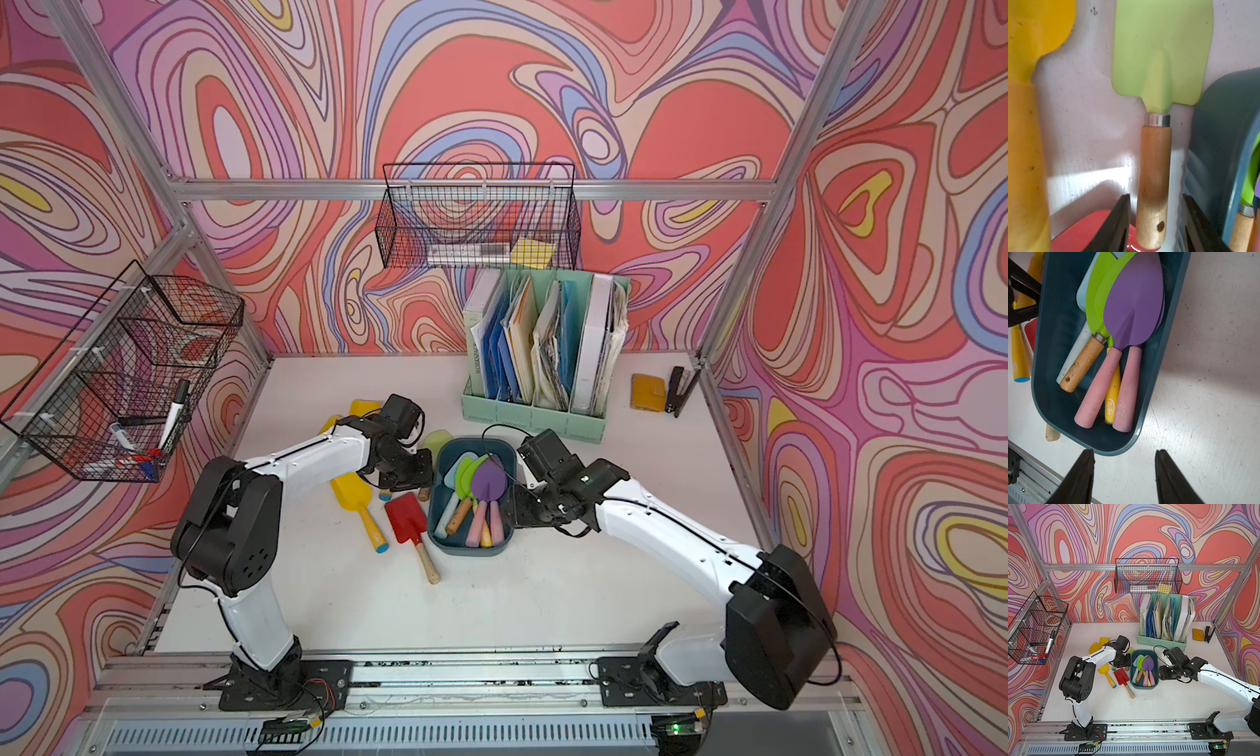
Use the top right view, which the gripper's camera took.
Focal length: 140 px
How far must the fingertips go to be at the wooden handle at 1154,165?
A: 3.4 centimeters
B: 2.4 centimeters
B
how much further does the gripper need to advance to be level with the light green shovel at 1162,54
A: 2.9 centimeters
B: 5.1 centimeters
B
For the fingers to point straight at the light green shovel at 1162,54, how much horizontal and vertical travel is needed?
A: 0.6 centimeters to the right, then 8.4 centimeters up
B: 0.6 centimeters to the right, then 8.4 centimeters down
A
